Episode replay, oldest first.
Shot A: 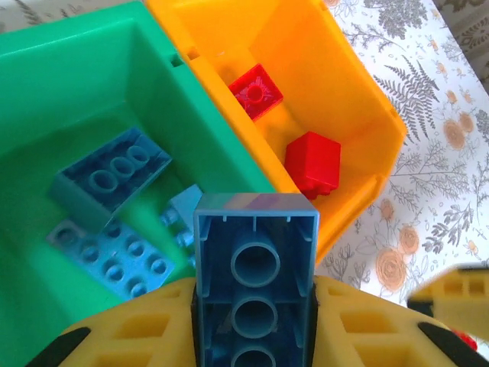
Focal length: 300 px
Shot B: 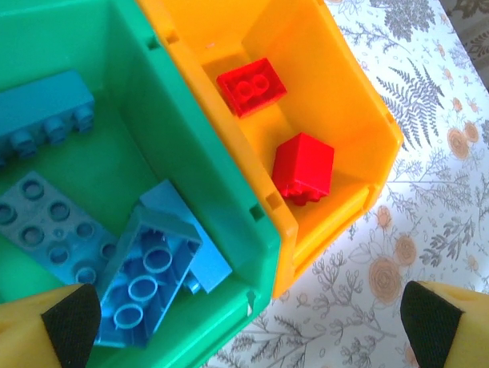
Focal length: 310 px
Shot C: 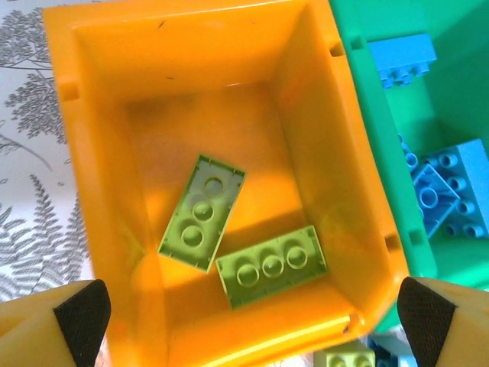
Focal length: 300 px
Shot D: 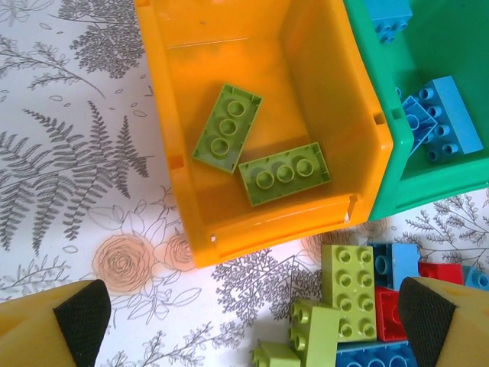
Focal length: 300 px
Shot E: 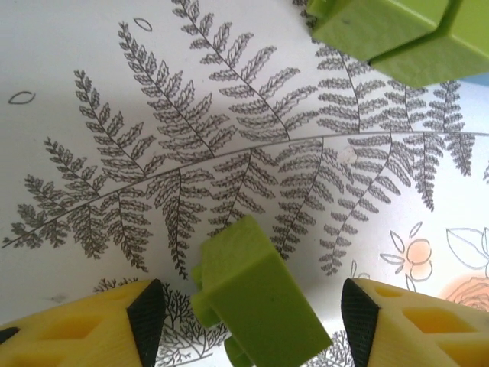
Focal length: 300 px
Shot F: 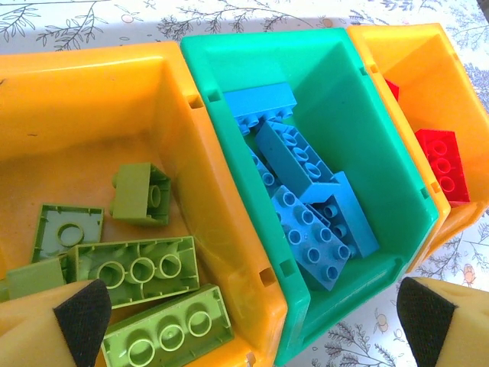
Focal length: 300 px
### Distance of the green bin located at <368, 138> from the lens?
0.202 m

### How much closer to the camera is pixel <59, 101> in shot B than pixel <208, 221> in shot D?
0.058 m

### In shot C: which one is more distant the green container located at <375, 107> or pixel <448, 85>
pixel <448, 85>

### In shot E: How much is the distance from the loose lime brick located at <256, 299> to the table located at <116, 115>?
0.064 m

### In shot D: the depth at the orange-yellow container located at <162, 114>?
0.145 m

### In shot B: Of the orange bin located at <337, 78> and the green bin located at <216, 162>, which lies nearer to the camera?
the green bin

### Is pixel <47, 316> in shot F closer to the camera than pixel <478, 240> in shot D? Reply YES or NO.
YES

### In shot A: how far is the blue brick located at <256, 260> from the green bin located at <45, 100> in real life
0.136 m

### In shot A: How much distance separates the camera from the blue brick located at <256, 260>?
0.087 m

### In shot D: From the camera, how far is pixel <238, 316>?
0.208 m

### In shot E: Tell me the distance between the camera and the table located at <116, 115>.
0.086 m

